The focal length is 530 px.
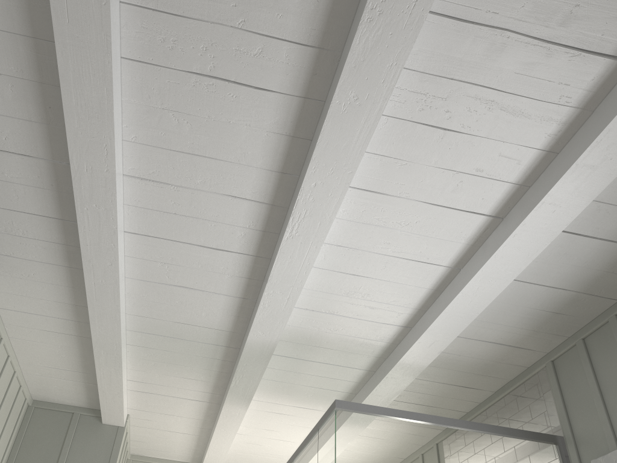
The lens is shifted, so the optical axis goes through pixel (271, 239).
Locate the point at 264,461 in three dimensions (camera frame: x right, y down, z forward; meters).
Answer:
(-0.06, 2.01, 4.84)

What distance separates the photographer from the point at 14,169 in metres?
2.16

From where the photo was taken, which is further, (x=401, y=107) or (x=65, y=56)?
(x=401, y=107)

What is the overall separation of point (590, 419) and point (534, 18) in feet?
6.54

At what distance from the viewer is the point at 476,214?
2148mm

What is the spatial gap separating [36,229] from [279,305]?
1195 millimetres

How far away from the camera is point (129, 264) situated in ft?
8.56

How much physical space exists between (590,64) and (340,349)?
197cm

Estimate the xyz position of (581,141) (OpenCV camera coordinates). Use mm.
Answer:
(1029, -324, 1764)

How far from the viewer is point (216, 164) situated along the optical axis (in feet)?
6.73

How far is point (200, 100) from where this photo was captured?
1824 mm

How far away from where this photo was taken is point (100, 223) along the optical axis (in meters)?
2.23

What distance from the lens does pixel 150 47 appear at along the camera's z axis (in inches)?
66.2

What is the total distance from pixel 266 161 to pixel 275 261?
1.68 ft

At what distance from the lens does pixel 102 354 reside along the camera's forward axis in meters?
3.19

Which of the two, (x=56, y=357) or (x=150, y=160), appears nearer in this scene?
(x=150, y=160)

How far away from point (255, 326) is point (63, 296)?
1064 mm

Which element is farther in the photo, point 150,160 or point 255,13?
point 150,160

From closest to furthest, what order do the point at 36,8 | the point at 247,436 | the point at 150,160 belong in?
the point at 36,8
the point at 150,160
the point at 247,436

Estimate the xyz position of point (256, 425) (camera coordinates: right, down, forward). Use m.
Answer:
(-0.11, 1.45, 4.17)

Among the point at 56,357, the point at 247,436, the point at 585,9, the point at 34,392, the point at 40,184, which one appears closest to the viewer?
the point at 585,9

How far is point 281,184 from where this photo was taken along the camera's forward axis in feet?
6.89

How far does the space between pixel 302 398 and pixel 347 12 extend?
278 cm
